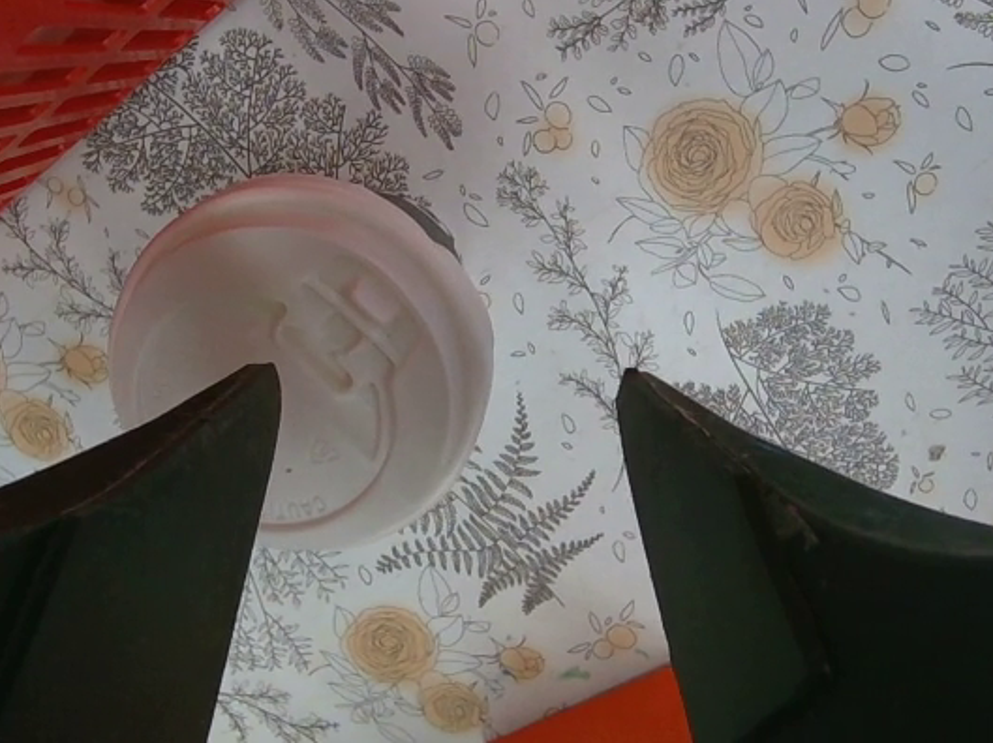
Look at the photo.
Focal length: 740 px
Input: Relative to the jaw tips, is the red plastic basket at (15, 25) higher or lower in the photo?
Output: The red plastic basket at (15, 25) is higher in the photo.
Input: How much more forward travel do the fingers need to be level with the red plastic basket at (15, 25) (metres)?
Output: Approximately 0.056 metres.
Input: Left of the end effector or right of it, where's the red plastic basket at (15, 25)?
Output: It's left for the red plastic basket at (15, 25).
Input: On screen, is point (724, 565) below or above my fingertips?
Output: Point (724, 565) appears below the fingertips in the picture.
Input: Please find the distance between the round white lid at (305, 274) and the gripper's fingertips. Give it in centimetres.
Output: It's 3.8 centimetres.
